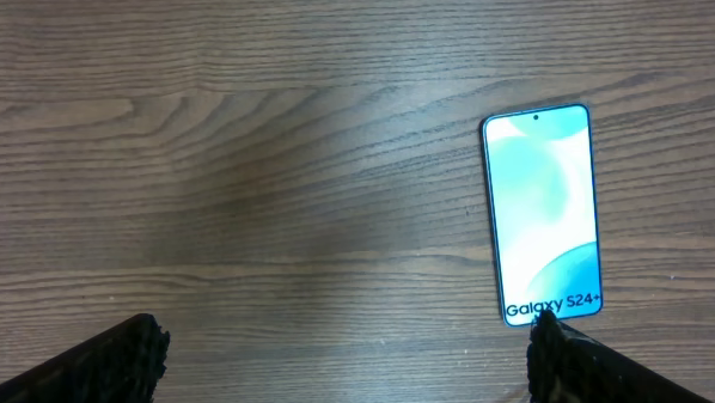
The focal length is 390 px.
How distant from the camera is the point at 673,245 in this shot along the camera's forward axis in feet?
0.978

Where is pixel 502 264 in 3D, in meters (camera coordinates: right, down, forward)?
(0.107, 0.047, 0.288)

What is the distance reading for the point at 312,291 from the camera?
0.962 ft

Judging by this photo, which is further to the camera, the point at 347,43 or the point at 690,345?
the point at 690,345

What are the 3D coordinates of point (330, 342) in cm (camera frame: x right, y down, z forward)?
(-2.1, 10.9, 29.9)

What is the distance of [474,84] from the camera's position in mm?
275

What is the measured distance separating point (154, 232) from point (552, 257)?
0.965 ft

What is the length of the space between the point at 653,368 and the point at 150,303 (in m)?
0.399

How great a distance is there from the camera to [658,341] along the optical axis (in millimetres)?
309

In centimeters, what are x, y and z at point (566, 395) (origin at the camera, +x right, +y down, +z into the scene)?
(4.5, 4.1, 8.3)

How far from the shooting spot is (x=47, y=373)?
6.4 cm

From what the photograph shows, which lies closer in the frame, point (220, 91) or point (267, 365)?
point (220, 91)

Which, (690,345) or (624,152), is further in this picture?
(690,345)

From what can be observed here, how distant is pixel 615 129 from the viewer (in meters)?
0.284

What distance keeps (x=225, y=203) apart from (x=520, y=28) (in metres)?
0.244

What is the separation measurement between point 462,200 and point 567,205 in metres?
0.075

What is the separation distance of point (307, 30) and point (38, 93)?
0.639 ft

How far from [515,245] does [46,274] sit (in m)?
0.351

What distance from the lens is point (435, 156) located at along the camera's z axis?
11.09 inches

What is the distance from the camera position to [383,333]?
11.80 inches

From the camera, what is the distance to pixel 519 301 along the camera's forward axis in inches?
11.50
